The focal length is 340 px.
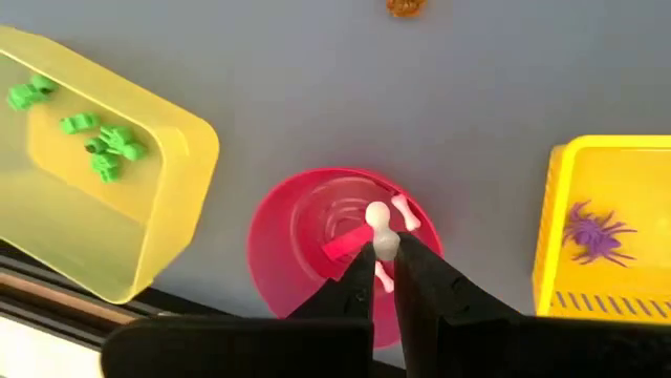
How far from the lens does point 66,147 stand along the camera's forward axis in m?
0.275

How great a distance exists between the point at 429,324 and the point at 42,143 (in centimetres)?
34.9

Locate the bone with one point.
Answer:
[380,227]

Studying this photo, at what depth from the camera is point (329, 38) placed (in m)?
0.207

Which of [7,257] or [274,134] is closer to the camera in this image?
[274,134]

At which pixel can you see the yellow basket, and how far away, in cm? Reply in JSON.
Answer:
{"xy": [562, 210], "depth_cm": 14.9}

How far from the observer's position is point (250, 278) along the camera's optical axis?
0.899 feet

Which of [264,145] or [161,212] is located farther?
[264,145]

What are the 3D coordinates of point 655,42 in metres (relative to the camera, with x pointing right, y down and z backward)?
(0.161, -0.076, -0.171)

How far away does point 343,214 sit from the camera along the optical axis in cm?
23.5

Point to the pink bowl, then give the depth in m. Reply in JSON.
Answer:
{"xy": [285, 236], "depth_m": 0.241}

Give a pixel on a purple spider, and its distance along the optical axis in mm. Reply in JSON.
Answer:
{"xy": [598, 231], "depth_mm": 197}

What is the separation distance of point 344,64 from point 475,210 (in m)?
0.123

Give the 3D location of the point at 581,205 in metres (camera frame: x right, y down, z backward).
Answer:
(0.141, 0.007, -0.196)

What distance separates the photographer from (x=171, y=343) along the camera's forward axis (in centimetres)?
3.6

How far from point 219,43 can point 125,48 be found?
2.99 inches

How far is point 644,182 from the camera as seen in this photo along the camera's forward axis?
0.185 metres

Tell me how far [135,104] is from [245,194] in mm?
91

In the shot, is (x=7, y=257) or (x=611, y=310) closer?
(x=611, y=310)

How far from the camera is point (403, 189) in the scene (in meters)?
0.223

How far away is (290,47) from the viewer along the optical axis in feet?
0.701
